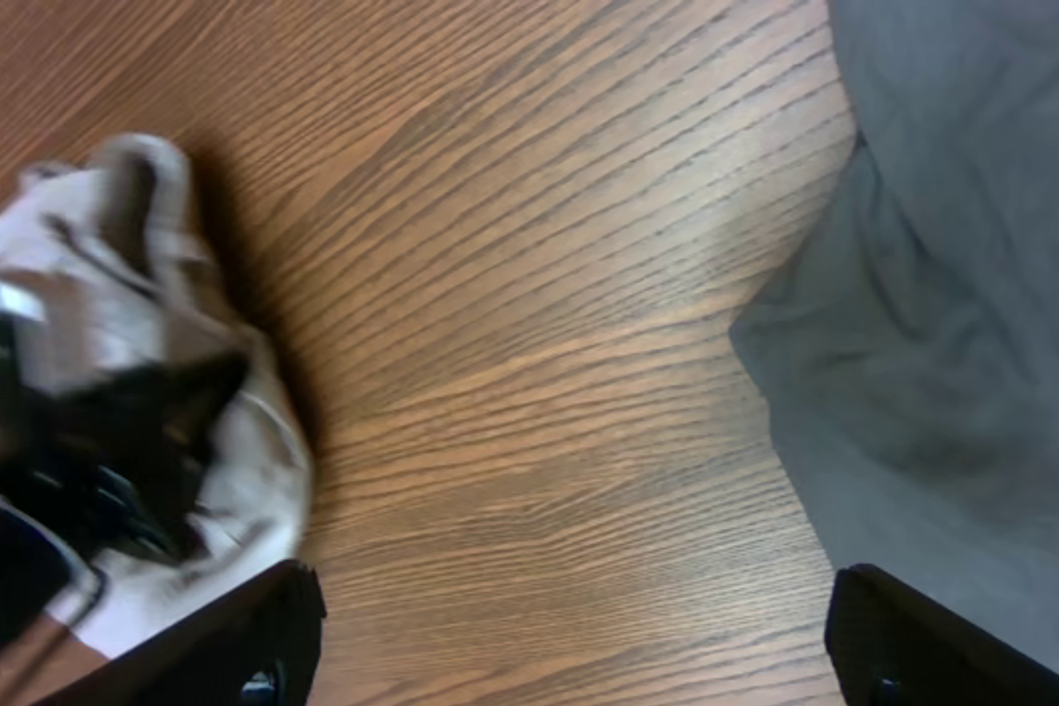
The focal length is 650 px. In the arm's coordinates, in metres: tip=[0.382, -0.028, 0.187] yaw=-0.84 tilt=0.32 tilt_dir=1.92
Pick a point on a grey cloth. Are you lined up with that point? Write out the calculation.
Grey cloth: at (977, 339)
Spot straight below the gripper: (715, 306)
Error right in the picture ≈ 0.094 m
Error up in the picture ≈ -0.001 m
Picture right, in the arm's axes = (cos(yaw), sin(yaw)) = (cos(-0.84), sin(-0.84)) = (0.667, -0.745)
Picture up, in the arm's axes = (-sin(yaw), cos(yaw)) = (0.745, 0.667)
Move = error right · picture right + error up · picture up = 0.094 · (0.667, -0.745) + (-0.001) · (0.745, 0.667) = (0.062, -0.071) m
Target = tip + move = (0.382, -0.028) + (0.062, -0.071) = (0.444, -0.099) m
Length of the move = √(0.062² + (-0.071)²) = 0.094 m
Lined up (within 0.02 m)? 0.094 ≥ 0.02, so no
